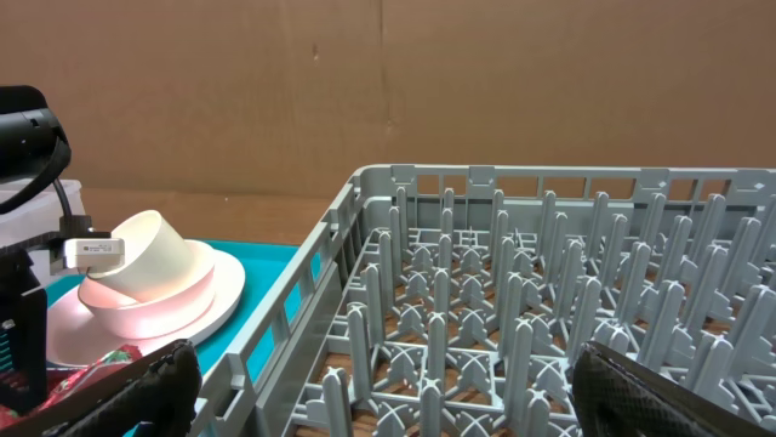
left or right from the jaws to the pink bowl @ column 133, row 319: left
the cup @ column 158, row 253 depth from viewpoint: 344 mm
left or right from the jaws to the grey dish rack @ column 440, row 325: right
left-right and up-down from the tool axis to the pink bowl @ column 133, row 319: 219 mm to the left; 151 mm down
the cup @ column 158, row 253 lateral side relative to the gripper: left
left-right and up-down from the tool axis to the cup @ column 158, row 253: 201 mm to the left; 101 mm down
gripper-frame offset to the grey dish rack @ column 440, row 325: 36 mm to the right; 101 mm down; 133 mm forward
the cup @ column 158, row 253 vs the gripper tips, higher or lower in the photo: higher
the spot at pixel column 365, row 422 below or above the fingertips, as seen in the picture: below
